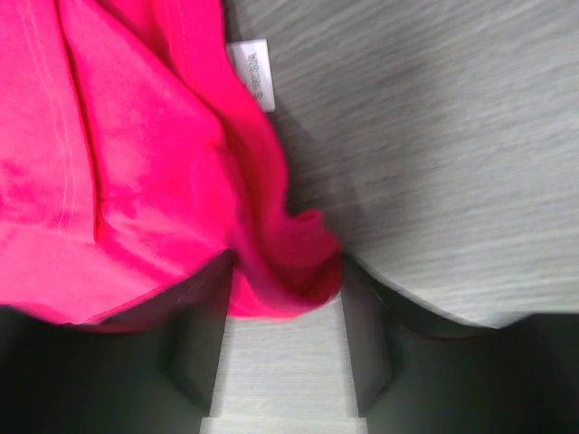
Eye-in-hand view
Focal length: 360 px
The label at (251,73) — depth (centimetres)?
Its depth is about 13.1 centimetres.

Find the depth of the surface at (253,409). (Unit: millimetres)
I'd say 228 millimetres.

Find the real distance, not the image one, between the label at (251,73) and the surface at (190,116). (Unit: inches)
Straight line: 1.1 inches.

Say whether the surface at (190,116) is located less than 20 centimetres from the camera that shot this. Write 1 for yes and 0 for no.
1

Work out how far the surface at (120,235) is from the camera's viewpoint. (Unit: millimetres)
Around 171 millimetres.

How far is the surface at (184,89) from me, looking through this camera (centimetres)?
12.7 centimetres or so.

